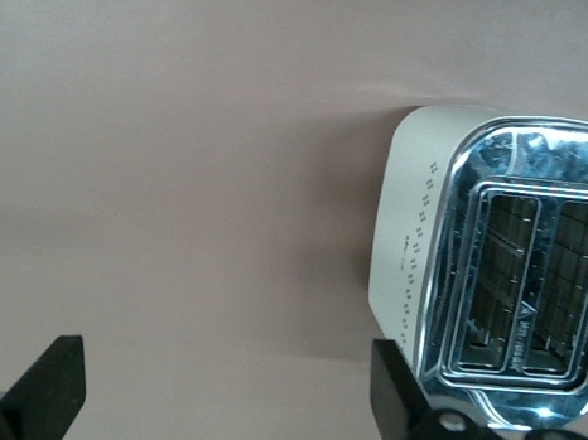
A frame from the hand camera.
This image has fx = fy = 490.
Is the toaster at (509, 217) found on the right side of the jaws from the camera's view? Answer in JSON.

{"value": true}

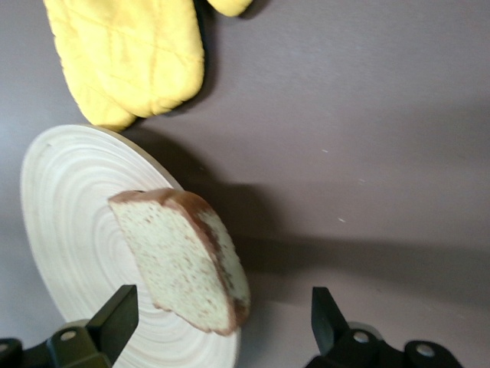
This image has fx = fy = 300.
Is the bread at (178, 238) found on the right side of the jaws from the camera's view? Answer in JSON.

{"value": false}

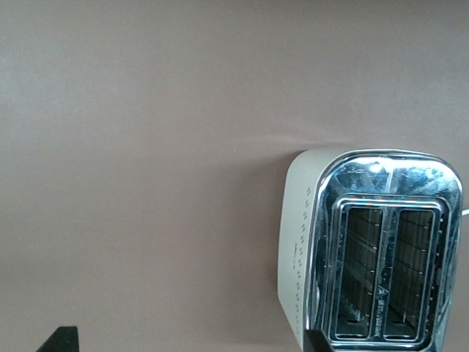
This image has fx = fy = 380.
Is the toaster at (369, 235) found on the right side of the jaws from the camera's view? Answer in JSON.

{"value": true}

